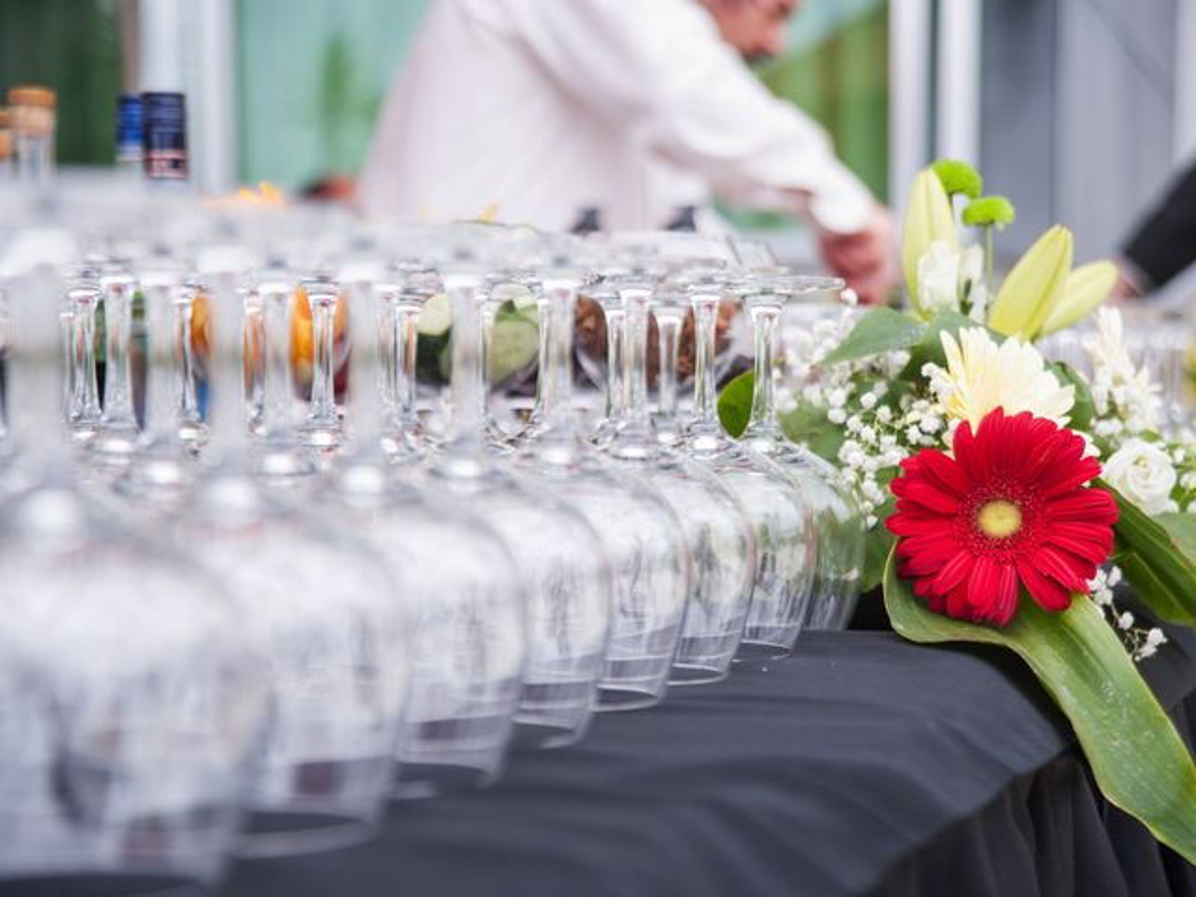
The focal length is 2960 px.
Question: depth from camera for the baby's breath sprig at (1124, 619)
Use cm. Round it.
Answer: 133 cm

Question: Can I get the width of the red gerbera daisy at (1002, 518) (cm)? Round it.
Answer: 9 cm

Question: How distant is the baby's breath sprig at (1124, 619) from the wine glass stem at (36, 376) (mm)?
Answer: 631 mm

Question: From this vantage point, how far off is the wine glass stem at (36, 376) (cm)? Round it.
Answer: 86 cm

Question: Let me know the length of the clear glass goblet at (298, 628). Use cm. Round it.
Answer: 17 cm

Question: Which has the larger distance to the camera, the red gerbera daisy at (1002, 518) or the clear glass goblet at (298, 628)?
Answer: the red gerbera daisy

